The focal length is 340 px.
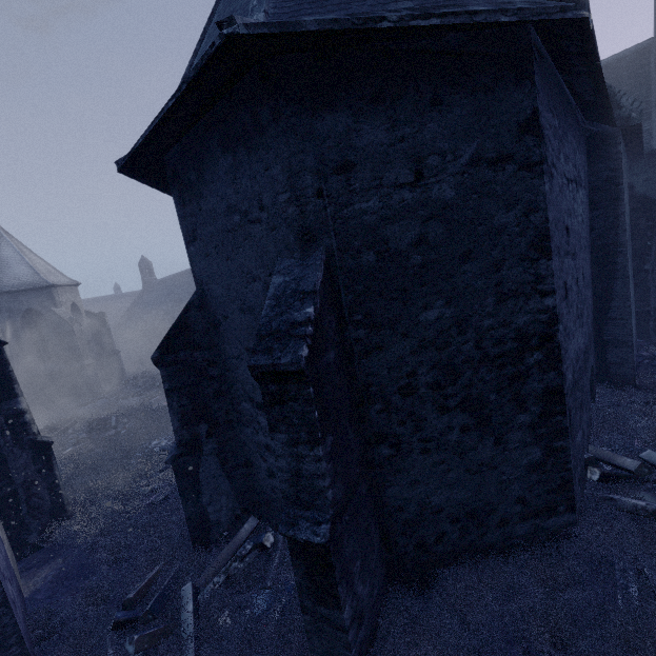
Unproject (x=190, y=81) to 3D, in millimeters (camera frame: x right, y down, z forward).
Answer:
(-1511, -2693, 3699)

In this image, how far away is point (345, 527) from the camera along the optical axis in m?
3.87

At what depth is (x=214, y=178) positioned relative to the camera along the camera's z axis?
16.4 ft

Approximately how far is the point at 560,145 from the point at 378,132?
137 inches

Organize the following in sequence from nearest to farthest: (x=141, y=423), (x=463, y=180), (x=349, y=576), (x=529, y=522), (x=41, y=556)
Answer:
(x=349, y=576) < (x=463, y=180) < (x=529, y=522) < (x=41, y=556) < (x=141, y=423)

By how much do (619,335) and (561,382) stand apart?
6120 mm

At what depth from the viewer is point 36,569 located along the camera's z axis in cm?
723

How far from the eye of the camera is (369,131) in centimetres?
403

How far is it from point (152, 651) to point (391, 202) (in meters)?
6.82

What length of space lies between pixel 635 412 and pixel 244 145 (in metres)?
9.94

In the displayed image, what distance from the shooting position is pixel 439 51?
400 cm

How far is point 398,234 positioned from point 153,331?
39878mm

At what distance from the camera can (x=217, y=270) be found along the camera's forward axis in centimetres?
555

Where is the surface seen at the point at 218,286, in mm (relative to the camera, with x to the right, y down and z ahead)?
(-1834, -684, 5651)

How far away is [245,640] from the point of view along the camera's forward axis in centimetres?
465

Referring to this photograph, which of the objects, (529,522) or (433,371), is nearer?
(433,371)

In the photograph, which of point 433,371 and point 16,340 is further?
point 16,340

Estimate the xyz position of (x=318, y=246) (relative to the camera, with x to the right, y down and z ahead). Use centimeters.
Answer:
(-12, -99, 414)

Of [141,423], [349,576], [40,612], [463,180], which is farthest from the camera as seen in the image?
[141,423]

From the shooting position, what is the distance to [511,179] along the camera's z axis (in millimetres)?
4302

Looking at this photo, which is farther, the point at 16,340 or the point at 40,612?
the point at 16,340

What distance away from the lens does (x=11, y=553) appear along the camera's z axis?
23.0 feet

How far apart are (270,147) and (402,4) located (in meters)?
2.29
